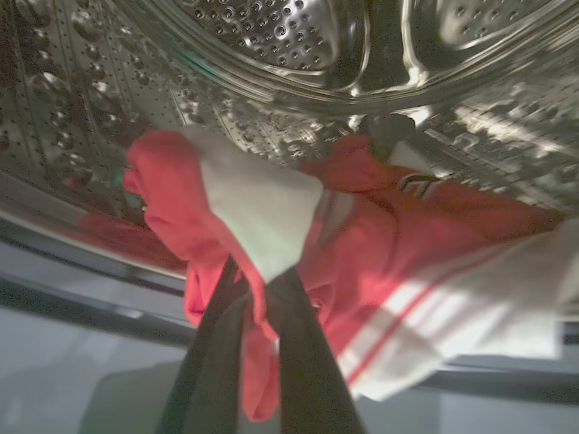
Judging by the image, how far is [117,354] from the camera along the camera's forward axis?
140mm

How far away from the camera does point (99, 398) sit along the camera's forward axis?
0.13m

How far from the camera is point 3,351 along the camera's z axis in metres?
0.12

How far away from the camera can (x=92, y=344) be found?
139 millimetres

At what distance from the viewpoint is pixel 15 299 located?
0.437ft

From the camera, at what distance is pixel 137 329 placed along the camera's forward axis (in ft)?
0.48

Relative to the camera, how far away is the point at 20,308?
0.435ft

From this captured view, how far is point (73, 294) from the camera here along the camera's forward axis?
0.14 metres
